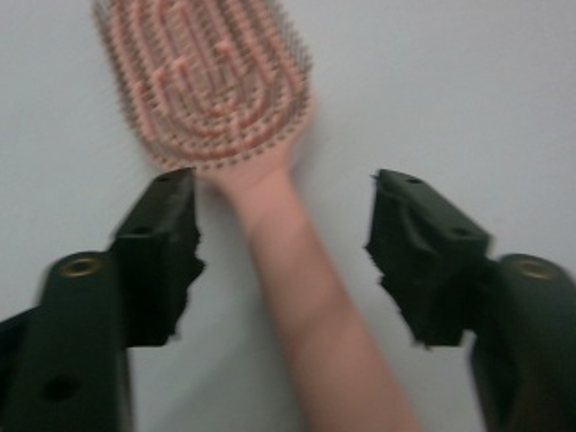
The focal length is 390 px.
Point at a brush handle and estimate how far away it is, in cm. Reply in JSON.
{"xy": [348, 387], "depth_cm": 9.4}
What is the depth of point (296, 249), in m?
0.11
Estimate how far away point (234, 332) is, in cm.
13.4
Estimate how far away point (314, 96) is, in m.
0.16
